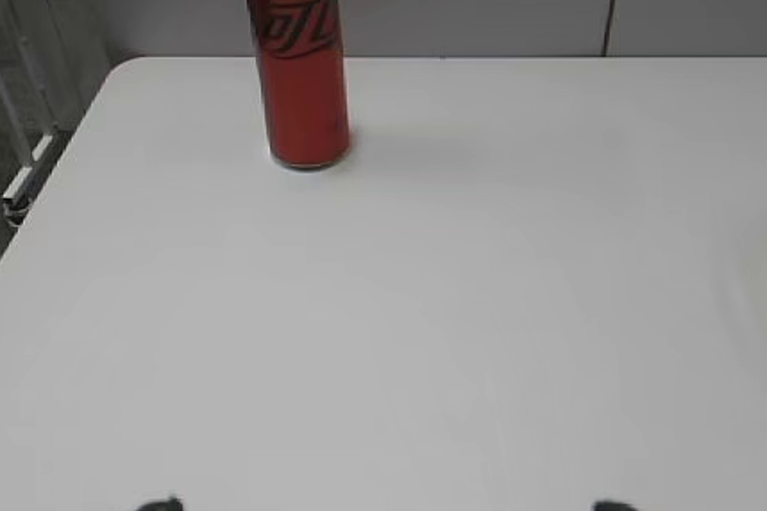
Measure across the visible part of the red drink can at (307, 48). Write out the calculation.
Physical size: about 5.2 cm
Endpoints: (257, 53), (342, 46)
Apparent size = sqrt((342 - 257)^2 + (53 - 46)^2) = 85 px
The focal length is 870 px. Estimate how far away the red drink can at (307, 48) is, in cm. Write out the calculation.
Depth = focal length * physical size / apparent size = 870 * 5.2 / 85 = 53.2 cm
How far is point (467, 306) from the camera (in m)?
0.48
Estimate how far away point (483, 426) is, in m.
0.42
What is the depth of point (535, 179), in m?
0.56
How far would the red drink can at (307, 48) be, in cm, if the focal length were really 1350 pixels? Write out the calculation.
Depth = focal length * physical size / apparent size = 1350 * 5.2 / 85 = 82.6 cm
